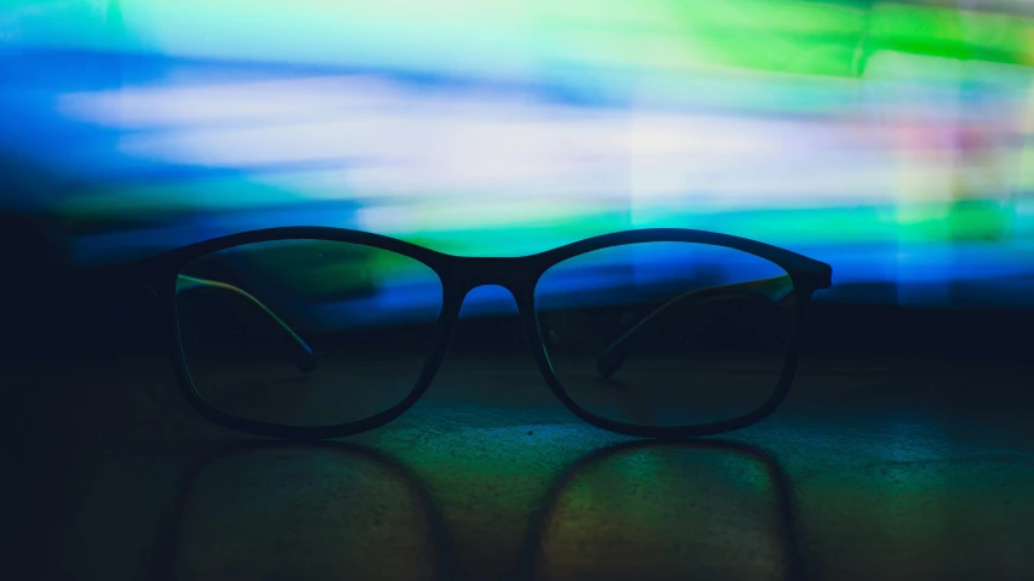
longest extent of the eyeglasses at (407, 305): 146 millimetres
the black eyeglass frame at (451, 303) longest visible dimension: 132 millimetres
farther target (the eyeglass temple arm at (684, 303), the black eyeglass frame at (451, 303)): the eyeglass temple arm
